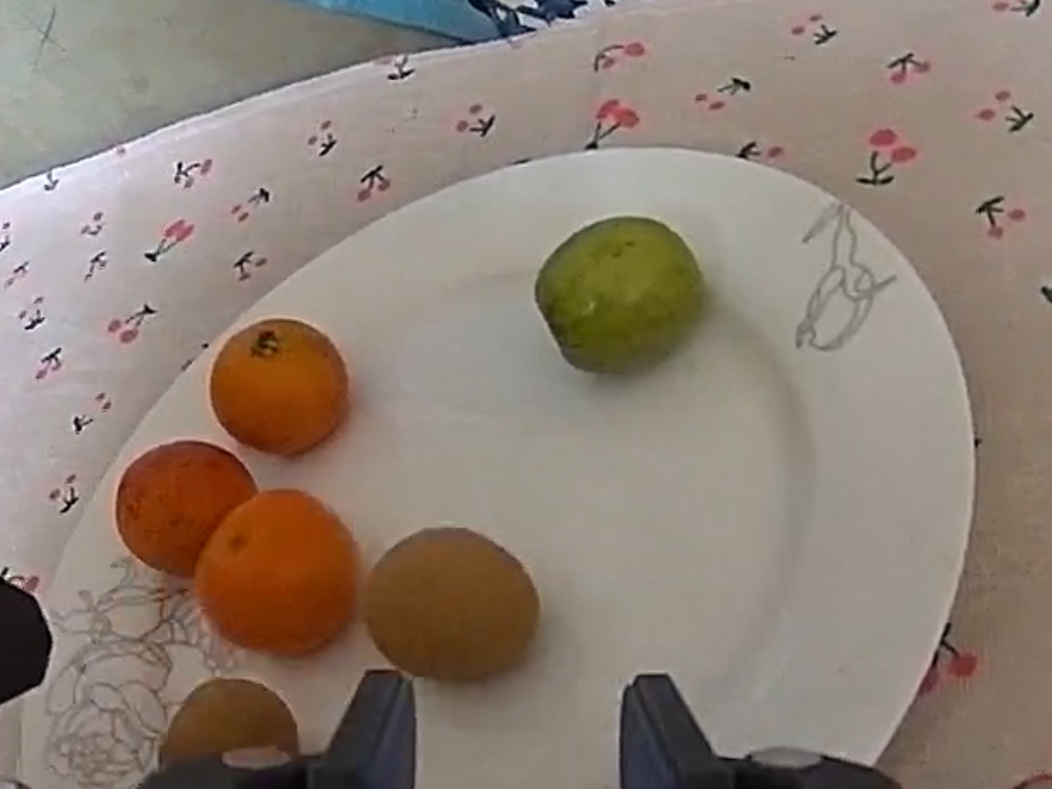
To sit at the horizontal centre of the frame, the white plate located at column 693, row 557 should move left.
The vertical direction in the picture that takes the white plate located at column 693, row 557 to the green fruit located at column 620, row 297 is up.
